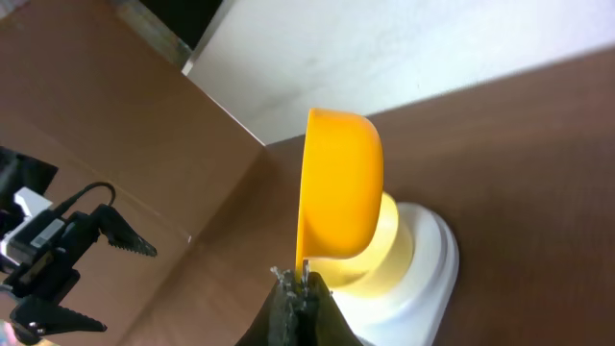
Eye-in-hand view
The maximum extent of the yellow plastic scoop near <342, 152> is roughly 0.052 meters.
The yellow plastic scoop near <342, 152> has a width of 0.028 meters.
